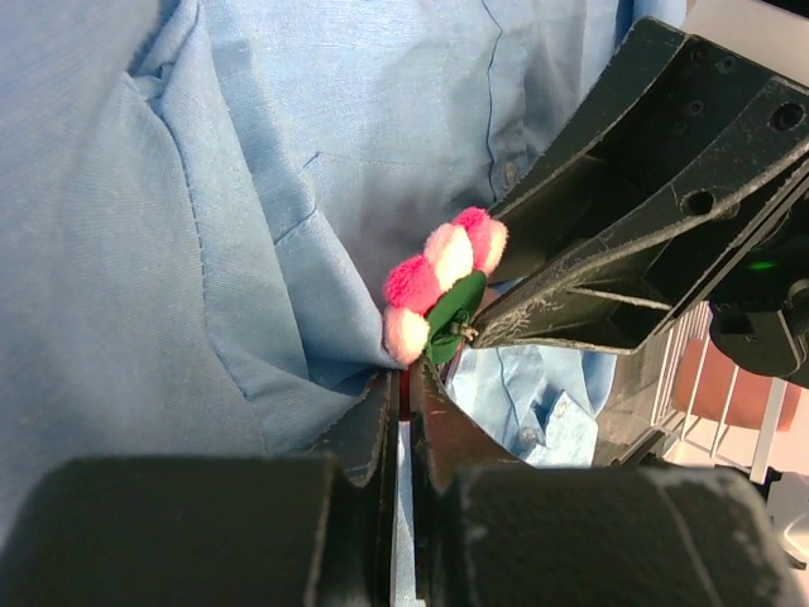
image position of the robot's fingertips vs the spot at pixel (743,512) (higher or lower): Higher.
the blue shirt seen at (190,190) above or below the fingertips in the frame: Above.
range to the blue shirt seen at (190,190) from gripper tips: 0.08 meters.
